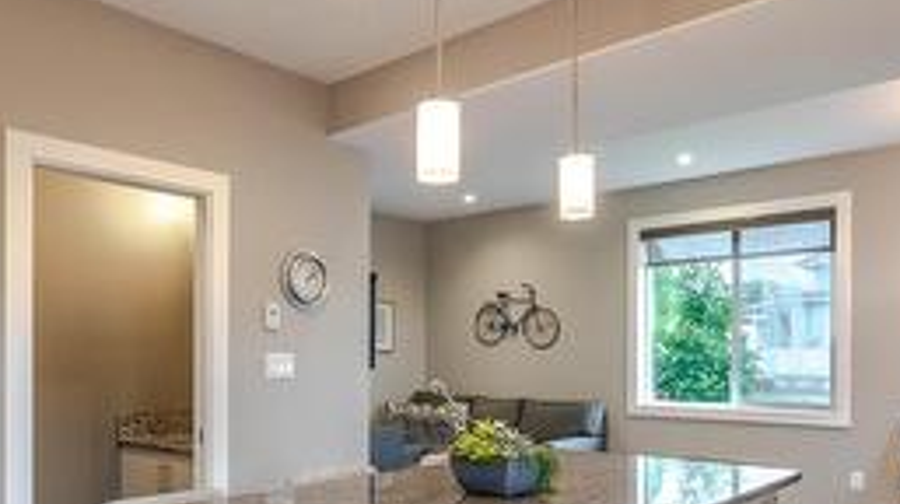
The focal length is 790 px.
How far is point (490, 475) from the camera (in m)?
2.111
